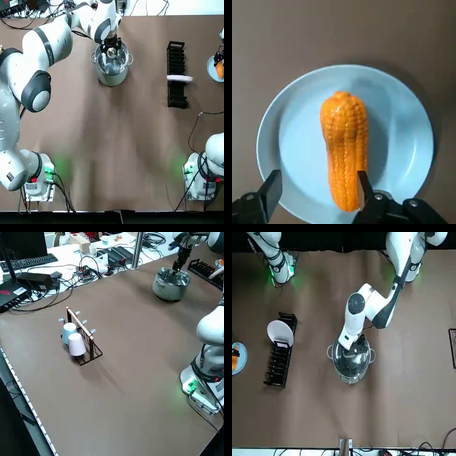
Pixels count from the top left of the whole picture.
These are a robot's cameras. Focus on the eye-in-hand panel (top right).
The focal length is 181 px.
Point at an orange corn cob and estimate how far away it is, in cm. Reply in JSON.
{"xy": [344, 139], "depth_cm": 15.8}
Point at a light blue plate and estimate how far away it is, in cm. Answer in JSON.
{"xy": [297, 139], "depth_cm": 20.3}
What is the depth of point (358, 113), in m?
0.155
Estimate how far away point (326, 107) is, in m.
0.158
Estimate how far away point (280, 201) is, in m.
0.201
